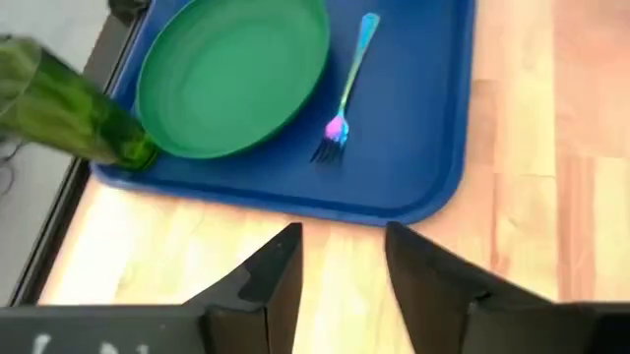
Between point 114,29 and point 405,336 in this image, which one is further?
point 114,29

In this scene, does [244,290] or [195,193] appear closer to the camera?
[244,290]

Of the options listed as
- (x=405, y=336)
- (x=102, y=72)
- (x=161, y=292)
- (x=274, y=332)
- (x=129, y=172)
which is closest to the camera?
(x=274, y=332)

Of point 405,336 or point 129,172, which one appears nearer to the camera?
point 405,336

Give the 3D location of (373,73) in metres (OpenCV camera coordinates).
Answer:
(0.060, -0.115, 0.342)

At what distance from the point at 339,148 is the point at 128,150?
24.2 centimetres

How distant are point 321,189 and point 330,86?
0.119 meters

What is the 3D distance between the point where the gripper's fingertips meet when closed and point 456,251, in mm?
193

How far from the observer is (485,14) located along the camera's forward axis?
0.325 meters

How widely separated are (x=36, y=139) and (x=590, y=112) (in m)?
0.494

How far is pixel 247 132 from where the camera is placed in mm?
358

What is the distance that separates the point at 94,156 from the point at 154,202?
0.079 meters

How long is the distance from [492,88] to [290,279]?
0.304 meters

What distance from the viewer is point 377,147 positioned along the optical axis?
31.4 centimetres

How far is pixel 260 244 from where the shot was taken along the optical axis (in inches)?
12.66

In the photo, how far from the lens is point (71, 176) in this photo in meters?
0.416

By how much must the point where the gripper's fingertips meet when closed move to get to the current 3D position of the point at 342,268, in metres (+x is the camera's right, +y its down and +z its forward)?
(0.012, 0.062, 0.180)

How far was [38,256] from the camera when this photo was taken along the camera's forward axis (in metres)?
0.386

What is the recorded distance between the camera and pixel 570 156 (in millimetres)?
262

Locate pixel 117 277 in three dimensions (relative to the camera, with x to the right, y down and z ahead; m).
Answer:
(-0.228, 0.111, 0.360)

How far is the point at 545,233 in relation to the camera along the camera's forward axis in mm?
250

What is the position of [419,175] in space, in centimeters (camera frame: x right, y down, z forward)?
(9.4, -0.4, 29.3)

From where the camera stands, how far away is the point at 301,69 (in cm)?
35.3

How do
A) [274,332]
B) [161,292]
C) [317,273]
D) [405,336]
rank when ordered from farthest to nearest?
1. [161,292]
2. [317,273]
3. [405,336]
4. [274,332]

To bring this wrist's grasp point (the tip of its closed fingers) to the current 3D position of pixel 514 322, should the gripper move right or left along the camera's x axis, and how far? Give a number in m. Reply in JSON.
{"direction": "right", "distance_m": 0.019}

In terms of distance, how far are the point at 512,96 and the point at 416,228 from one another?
15.1 centimetres

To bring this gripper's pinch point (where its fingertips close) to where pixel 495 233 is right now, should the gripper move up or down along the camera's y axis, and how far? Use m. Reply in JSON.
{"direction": "down", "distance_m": 0.025}
